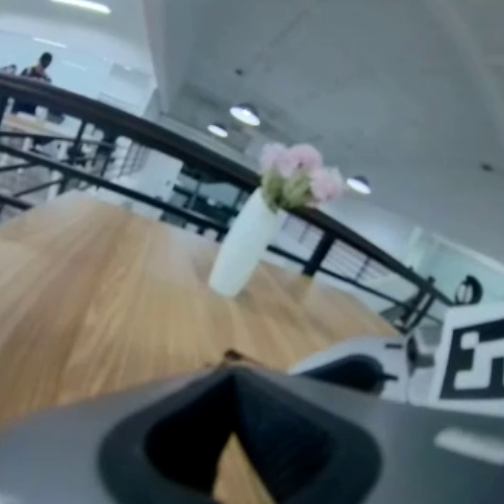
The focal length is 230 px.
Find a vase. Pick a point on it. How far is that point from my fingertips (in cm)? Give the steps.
Where the fingertips would meet: pixel (245, 359), depth ≈ 11.0 cm
Vase: pixel (252, 231), depth ≈ 39.2 cm
Forward = object depth − fingertip depth = 39.2 − 11.0 = 28.2 cm
Right of the fingertips ≈ 3.1 cm
Down from the fingertips ≈ -8.9 cm
Total distance = √(forward² + right² + down²) = √(28.2² + 3.1² + (-8.9)²) = 29.7 cm
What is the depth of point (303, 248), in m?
6.702
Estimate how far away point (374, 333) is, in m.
0.618
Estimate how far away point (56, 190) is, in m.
1.803
